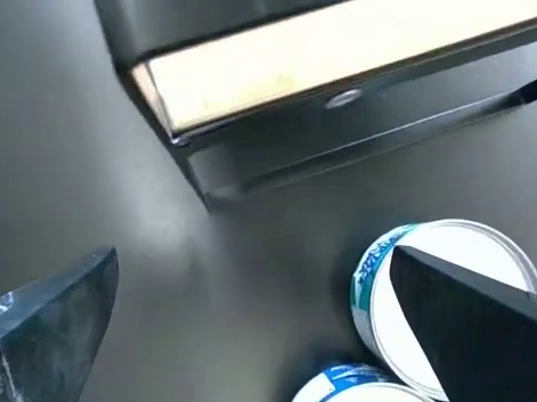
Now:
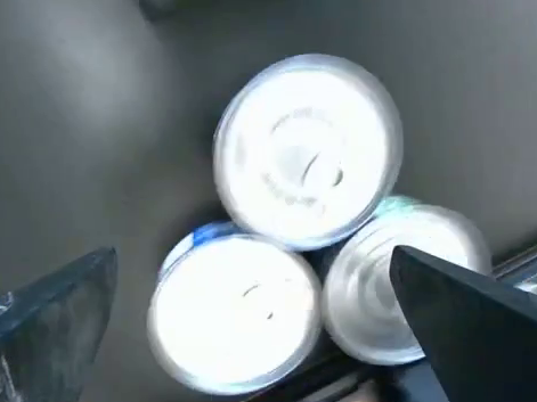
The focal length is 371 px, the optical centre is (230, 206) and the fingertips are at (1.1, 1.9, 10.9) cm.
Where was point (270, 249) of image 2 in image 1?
[416, 401]
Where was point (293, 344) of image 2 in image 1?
out of view
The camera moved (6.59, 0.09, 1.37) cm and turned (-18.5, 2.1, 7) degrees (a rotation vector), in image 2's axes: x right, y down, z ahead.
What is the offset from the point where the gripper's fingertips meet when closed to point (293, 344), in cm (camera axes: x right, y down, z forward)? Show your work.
Same point in image 1: out of view, so can't triangulate
Depth by eye ≈ 20.1 cm
Right of the camera = (x - centre x) * depth / focal length = (293 - 230) * 20.1 / 371 = 3.4 cm
Down from the camera = (y - centre y) * depth / focal length = (344 - 206) * 20.1 / 371 = 7.5 cm
Offset = (right, down, depth) - fingertips = (3.4, 7.5, 20.1) - (1.1, 1.9, 10.9) = (2.3, 5.6, 9.2) cm
Is that point where the fingertips would close? no
